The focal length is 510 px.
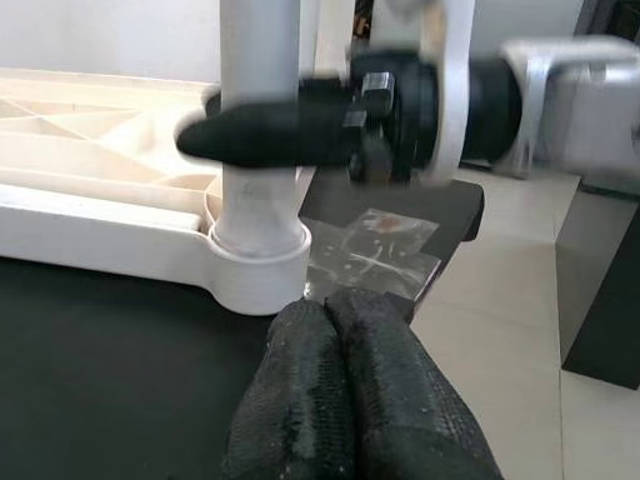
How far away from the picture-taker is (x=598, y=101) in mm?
218

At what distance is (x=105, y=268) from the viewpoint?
286mm

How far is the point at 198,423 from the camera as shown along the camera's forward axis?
0.211 metres

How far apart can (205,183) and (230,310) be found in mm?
84

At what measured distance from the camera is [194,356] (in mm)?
247

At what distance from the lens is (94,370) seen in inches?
9.13

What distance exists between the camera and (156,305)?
10.93 inches

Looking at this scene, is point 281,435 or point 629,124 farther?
point 629,124

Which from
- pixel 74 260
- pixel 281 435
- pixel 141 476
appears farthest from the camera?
pixel 74 260

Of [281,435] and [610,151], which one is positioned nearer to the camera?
[281,435]

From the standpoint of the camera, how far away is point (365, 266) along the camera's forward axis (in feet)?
1.141

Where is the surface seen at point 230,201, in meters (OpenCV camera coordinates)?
(-0.044, -0.019, 0.250)

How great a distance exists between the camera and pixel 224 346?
0.836 ft

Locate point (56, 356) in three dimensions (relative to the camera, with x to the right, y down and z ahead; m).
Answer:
(-0.126, 0.056, 0.237)

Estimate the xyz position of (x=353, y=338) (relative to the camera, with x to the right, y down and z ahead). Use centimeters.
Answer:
(0.5, 1.5, 7.5)

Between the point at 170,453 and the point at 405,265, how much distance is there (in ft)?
0.682

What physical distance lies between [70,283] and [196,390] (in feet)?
0.376

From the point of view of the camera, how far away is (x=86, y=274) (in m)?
0.297

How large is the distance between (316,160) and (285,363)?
15.5 centimetres

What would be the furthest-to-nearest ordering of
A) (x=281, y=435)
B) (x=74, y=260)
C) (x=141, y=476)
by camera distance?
(x=74, y=260) > (x=141, y=476) > (x=281, y=435)

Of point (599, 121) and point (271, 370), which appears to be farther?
point (599, 121)

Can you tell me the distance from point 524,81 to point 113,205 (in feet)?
0.717

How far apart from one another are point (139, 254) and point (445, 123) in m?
0.174
